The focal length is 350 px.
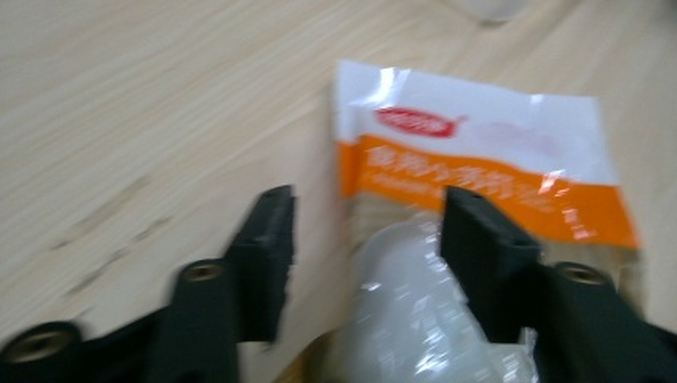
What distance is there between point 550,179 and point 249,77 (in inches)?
7.51

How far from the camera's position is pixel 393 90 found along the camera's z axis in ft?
0.701

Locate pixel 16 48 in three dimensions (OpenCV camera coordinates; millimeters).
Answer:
(-200, -89, 215)

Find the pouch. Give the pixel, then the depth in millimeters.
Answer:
[508,190], 191 millimeters

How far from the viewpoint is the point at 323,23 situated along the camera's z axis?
0.816 feet

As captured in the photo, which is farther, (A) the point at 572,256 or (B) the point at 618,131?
(B) the point at 618,131

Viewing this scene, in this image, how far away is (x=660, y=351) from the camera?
48mm

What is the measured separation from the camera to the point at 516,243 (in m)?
0.071

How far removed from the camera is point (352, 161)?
0.631 feet

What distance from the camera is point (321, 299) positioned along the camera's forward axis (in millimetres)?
161

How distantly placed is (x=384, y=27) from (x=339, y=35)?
3.5 cm

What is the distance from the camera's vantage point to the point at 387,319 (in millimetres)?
147

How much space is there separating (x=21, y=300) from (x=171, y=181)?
0.080 m

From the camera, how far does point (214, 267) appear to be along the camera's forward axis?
0.069 m

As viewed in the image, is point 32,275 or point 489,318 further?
point 32,275

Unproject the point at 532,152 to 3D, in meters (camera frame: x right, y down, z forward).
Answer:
(0.116, -0.024, 0.207)

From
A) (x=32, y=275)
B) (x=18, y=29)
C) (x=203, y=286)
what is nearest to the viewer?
(x=203, y=286)

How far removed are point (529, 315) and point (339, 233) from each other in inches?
4.45
